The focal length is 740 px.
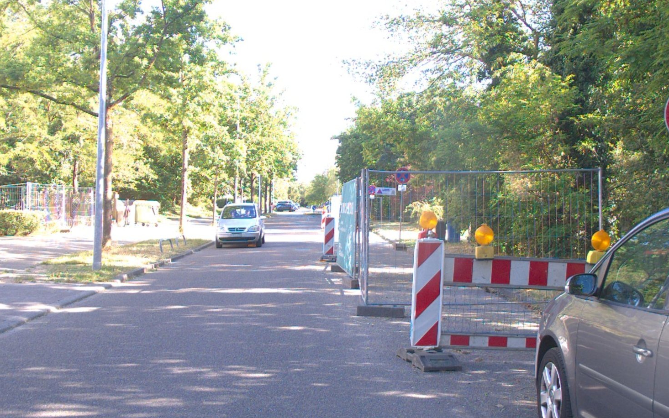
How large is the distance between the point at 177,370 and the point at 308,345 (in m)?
1.62

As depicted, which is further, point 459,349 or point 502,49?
point 502,49

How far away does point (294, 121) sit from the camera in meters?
78.0

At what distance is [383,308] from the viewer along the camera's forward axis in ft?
34.2

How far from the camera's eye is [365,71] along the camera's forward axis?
2585 cm

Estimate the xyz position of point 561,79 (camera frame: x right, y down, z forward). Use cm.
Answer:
(494, -269, 1600)

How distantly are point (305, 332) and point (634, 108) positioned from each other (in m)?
6.64

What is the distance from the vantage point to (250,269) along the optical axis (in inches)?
697

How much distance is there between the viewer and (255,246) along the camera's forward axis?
89.8 feet

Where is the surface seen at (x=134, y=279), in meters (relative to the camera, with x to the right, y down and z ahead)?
(-4.25, 1.42, 15.73)

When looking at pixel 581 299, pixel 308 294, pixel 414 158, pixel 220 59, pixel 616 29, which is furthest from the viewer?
pixel 220 59

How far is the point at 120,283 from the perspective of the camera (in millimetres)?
14819

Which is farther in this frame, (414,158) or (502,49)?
(414,158)

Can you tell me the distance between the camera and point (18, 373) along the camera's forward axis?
6857mm

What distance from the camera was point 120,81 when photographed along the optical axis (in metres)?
23.0

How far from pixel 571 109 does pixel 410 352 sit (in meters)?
10.2

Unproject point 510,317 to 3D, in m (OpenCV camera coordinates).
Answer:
(2.55, 1.50, 10.62)

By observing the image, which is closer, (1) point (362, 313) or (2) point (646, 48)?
(2) point (646, 48)

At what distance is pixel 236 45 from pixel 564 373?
3009cm

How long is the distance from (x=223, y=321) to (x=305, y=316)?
1100 mm

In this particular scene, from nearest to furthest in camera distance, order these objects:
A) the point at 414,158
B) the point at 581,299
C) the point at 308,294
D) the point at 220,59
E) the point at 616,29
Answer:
the point at 581,299 → the point at 616,29 → the point at 308,294 → the point at 414,158 → the point at 220,59

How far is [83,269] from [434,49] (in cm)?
1113

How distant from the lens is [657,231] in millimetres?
3889
